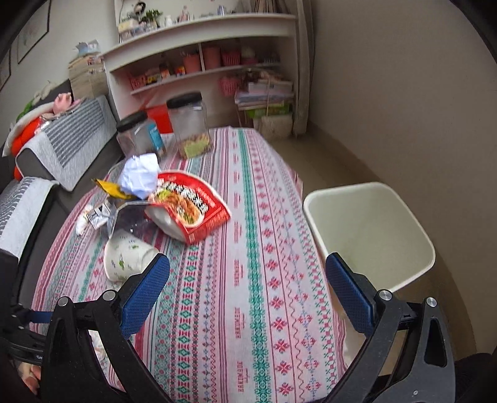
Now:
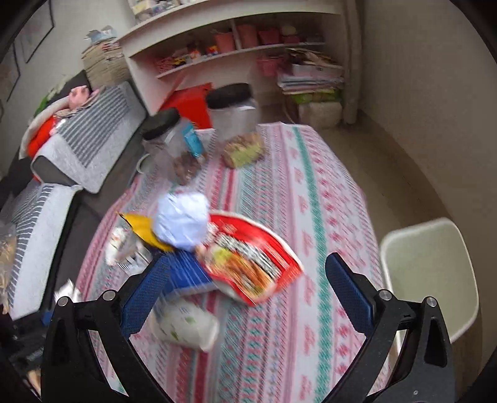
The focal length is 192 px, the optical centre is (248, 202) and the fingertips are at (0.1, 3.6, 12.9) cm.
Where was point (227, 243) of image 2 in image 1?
[169, 186]
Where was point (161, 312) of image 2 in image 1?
[114, 246]
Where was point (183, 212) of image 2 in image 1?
[141, 165]
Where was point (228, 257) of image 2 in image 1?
[168, 195]
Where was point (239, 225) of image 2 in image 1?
[179, 176]
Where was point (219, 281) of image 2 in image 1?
[159, 207]
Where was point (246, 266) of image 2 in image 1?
[181, 200]
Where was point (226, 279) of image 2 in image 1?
[164, 207]
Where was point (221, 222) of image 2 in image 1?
[167, 176]
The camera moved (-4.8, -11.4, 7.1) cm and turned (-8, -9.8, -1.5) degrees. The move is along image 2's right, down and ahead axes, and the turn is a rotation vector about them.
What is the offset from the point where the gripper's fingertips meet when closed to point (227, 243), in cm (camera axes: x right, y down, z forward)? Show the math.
Same point in image 1: (169, 186)
Lens distortion: small
With the camera's turn undone = (169, 186) rotated by (8, 9.8, 1.5) degrees = (205, 158)
Shift in y = 158 − 243 = -85 px
Pixels from centre = 158 − 202 = -44 px
Depth = (focal length × move down − pixels from centre × move ahead) ÷ shift = (192 × (-11.4) − (-44) × 7.1) ÷ (-85) = (-2188.8 − (-312.4)) ÷ (-85) = -1876.4 ÷ (-85) = 22.1 cm
Right of the camera ≈ -2.5 cm
Down from the camera ≈ 4.9 cm
From the fingertips = (right, down, depth) − fingertips = (-2.5, 4.9, 22.1) − (0.1, 3.6, 12.9) = (-2.6, 1.3, 9.2) cm
Would closing now pinch that exact spot? no
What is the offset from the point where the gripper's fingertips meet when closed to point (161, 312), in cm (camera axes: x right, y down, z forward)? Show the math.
Same point in image 1: (114, 246)
Lens distortion: too large to triangulate
Estimated depth ≈ 19.3 cm
Right of the camera ≈ -10.9 cm
Down from the camera ≈ 13.9 cm
From the fingertips = (right, down, depth) − fingertips = (-10.9, 13.9, 19.3) − (0.1, 3.6, 12.9) = (-11.0, 10.3, 6.4) cm
Would closing now pinch that exact spot? no
